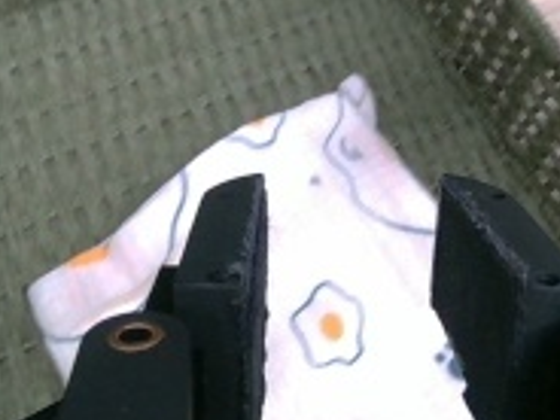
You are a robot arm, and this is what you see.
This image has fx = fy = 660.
The depth of pixel 4,342 is 0.25 m.
The cloth at pixel 342,327 lies at roughly 0.24 m from the camera.
The z-distance from the camera to pixel 202,388 is 0.08 m.
Pixel 439,108 lies at roughly 0.30 m from the camera.
The camera is separated from pixel 263,126 by 0.26 m.
Pixel 205,19 lies at roughly 0.32 m from the camera.
Pixel 120,80 appears at a camera distance of 0.30 m.
